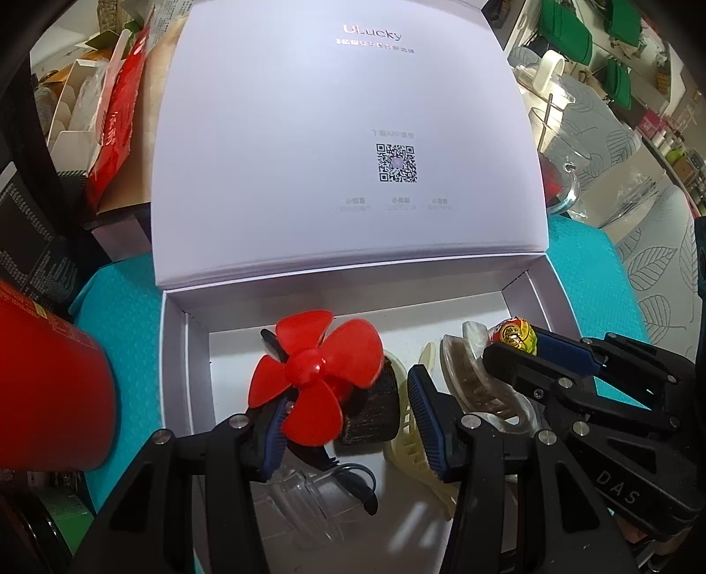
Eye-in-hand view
- Between the white box located at (177, 354) and the spot at pixel (233, 386), how much farther out is the latter? Report lengths in centimeters. Digits only.
= 3.5
- How far from the camera would you say the spot at pixel (553, 247) is? Report lengths in centimeters. Digits only.
= 22.1
- Locate the red toy fan and estimate the distance from the camera (centimeters).
= (314, 376), 8.5 cm
- Find the yellow-wrapped lollipop and give the pixel.
= (515, 336)
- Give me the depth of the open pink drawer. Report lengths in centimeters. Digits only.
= not found
